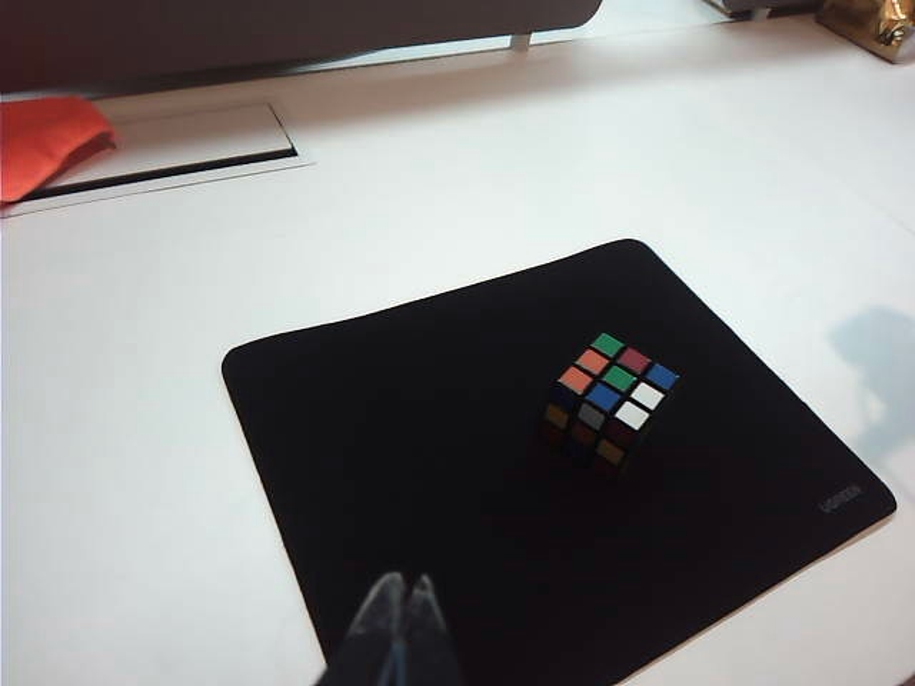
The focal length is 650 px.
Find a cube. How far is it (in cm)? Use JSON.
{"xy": [605, 399], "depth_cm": 38.0}
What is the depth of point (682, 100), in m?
0.761
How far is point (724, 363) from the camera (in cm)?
48.9
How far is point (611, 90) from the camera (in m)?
0.756
